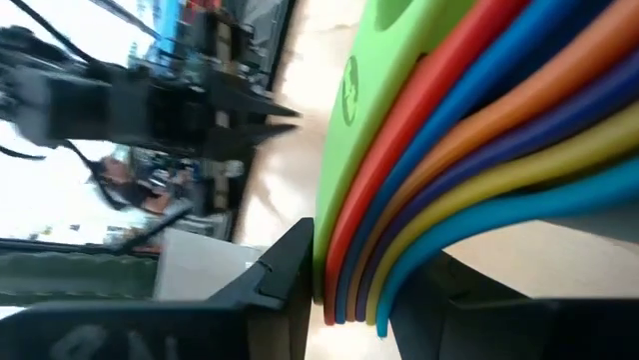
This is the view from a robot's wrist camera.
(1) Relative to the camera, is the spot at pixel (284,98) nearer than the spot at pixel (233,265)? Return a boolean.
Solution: false
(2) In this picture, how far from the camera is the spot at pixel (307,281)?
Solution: 7.8 centimeters
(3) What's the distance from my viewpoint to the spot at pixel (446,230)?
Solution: 6.6 centimeters
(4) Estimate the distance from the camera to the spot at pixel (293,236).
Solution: 8.6 centimeters
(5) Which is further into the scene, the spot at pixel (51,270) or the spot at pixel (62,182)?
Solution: the spot at pixel (62,182)
